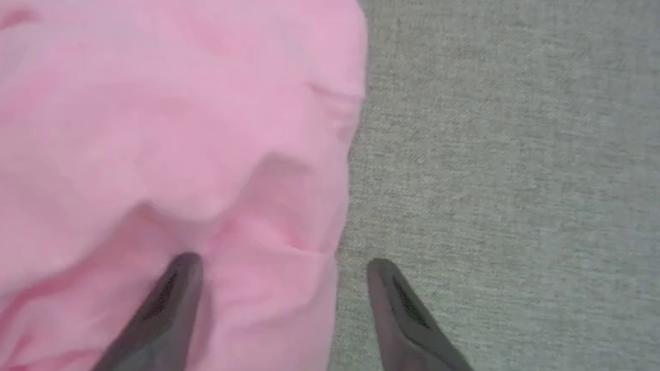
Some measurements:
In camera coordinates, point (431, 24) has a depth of 13.8cm.
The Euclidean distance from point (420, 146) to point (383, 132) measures 1.1cm.
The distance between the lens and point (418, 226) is 12.4cm.
